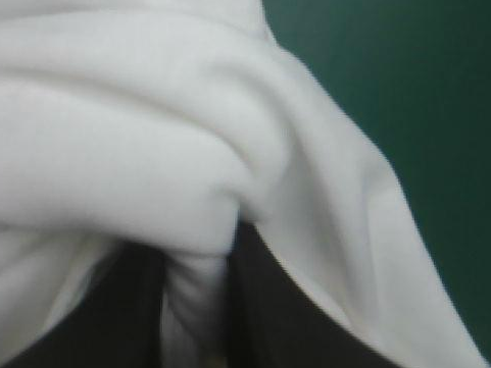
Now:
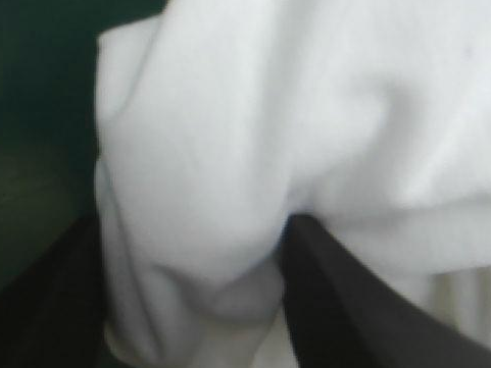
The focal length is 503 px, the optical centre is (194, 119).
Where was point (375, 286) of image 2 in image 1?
on the gripper
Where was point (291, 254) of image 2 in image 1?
on the gripper
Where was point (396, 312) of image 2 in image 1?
on the gripper
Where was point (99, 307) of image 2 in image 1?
on the gripper
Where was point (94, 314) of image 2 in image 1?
on the gripper
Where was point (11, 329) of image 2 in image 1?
on the gripper
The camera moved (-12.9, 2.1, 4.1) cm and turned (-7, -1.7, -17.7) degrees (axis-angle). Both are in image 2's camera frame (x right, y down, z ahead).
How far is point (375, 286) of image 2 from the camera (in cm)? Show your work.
In image 1: it moves with the camera, so can't triangulate
Estimated depth ≈ 8.5 cm
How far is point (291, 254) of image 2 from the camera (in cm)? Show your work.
In image 1: it moves with the camera, so can't triangulate
Estimated depth ≈ 10.9 cm
